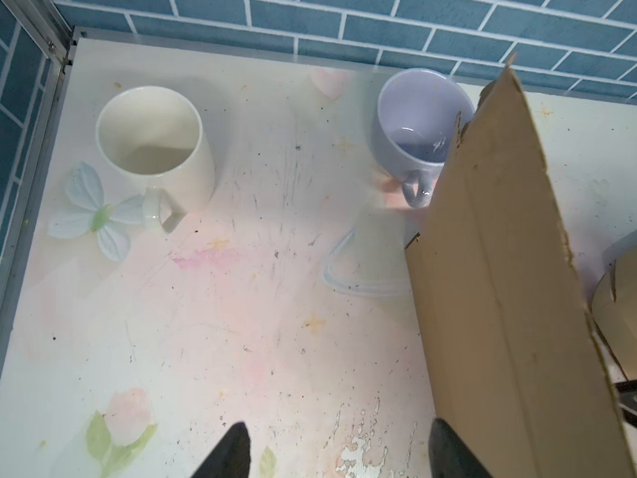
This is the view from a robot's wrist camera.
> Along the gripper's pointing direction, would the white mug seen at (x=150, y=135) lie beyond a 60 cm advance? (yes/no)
no
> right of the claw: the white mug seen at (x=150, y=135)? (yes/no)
no
